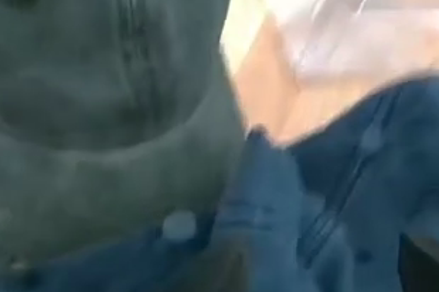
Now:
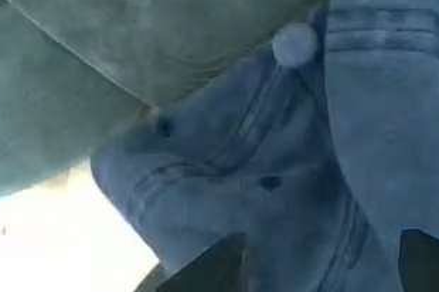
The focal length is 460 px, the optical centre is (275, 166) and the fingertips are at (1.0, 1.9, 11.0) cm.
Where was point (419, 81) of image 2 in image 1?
[280, 251]
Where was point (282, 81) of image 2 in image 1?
[165, 252]
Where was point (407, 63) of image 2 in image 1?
[273, 239]
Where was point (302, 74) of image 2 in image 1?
[177, 250]
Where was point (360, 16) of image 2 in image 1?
[246, 207]
